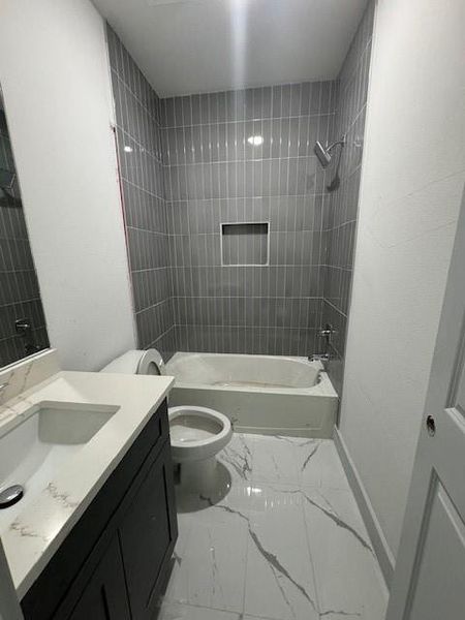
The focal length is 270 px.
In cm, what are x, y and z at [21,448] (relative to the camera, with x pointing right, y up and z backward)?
(-67, -44, -84)

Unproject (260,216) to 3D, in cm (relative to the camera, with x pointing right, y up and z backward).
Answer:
(25, 81, -231)

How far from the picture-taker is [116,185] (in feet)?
5.25

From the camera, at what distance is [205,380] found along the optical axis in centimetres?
258

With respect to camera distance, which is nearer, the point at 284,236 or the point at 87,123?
the point at 87,123

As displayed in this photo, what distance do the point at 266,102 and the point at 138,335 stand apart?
2.05m

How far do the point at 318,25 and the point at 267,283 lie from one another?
167 cm

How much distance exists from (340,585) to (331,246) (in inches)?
78.9

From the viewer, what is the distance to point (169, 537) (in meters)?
1.08

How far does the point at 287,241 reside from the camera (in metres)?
2.33

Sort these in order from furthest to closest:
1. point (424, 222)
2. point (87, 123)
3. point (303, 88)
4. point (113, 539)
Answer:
point (303, 88) > point (87, 123) > point (424, 222) > point (113, 539)

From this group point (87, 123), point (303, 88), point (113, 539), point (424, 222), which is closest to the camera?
point (113, 539)

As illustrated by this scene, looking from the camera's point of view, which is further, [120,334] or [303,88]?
[303,88]

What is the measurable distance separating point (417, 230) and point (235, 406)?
1602mm

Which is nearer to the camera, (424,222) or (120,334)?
(424,222)

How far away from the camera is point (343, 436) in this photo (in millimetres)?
1749

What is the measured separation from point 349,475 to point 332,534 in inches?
14.3

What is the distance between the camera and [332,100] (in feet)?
6.70

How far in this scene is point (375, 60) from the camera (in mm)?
1304

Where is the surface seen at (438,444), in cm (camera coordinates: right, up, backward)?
(50, -33, -64)

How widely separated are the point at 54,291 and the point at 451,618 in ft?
5.14

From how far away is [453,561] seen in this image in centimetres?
58

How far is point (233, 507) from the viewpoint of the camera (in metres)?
1.44
